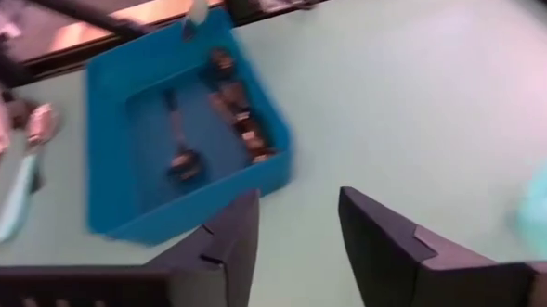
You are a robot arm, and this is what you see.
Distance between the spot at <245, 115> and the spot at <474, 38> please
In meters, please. That's roughly 0.288 meters.
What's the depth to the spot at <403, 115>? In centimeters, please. 31.8 centimeters.
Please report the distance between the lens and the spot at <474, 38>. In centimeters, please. 35.7 centimeters or so.
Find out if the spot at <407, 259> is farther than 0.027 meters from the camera yes
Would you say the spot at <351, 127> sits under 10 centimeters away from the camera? no
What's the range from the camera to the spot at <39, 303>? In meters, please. The camera is 0.035 meters from the spot at <39, 303>.
